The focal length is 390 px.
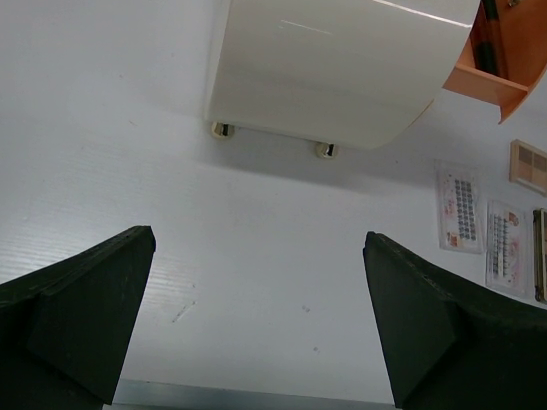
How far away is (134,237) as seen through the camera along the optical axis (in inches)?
5.07

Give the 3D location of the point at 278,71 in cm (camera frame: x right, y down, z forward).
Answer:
(0.4, -9.4, 27.3)

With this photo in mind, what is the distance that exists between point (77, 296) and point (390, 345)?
0.09 meters

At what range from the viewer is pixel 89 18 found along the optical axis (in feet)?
1.41

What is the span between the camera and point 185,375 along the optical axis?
1.191 feet

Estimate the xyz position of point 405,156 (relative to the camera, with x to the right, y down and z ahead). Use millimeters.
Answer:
(171, -63, 507)

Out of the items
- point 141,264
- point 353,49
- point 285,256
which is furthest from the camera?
point 285,256

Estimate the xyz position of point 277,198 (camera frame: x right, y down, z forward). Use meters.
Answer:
(0.004, -0.007, 0.438)

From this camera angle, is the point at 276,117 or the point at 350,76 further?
the point at 276,117

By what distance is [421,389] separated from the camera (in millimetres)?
97

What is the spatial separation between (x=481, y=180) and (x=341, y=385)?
333mm

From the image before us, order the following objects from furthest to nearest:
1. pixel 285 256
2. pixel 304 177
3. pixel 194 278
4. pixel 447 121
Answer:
pixel 447 121, pixel 304 177, pixel 285 256, pixel 194 278

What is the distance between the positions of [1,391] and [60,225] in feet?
1.10

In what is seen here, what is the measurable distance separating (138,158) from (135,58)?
121mm

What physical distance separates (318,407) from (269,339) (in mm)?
82

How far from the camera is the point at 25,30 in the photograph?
0.41 m

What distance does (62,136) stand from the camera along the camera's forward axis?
38.7 centimetres

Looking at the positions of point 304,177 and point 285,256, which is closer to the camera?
point 285,256

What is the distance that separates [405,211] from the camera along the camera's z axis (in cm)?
48.4

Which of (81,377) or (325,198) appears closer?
(81,377)

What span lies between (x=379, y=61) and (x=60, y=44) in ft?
1.12

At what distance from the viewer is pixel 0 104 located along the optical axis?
378 millimetres

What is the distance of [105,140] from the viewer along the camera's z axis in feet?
1.31
